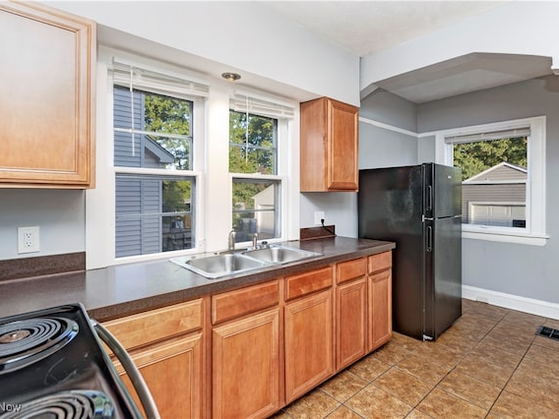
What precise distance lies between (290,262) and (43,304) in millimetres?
1201

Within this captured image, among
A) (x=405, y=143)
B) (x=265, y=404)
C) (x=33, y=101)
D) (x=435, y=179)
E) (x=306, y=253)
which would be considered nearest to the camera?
(x=33, y=101)

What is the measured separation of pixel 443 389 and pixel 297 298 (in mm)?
1215

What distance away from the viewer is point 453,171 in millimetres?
3012

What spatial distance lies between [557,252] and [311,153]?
9.40 ft

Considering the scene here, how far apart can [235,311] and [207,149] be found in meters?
1.20

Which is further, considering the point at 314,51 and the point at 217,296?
the point at 314,51

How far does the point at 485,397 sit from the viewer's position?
6.47 ft

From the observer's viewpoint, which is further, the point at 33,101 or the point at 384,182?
the point at 384,182

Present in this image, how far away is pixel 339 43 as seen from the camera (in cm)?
270

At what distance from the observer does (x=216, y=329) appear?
1508 millimetres

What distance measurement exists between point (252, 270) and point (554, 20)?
2601 millimetres

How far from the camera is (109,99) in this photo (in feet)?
5.97

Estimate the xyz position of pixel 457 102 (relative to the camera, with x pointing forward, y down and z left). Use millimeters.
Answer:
(3924, -1385, -2305)

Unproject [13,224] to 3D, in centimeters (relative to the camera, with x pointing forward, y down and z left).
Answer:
(149, 7, 129)

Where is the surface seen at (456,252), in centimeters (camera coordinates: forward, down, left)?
(307, 43, -179)

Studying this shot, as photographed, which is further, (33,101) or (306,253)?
(306,253)

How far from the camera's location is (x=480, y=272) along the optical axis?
3.74m

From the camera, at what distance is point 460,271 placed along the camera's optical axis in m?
3.17

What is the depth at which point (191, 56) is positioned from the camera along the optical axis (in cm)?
186

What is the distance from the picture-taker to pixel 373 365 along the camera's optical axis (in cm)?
236

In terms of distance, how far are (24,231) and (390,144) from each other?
3.63 m

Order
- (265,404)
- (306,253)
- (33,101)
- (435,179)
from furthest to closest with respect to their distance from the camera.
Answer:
(435,179) > (306,253) > (265,404) > (33,101)
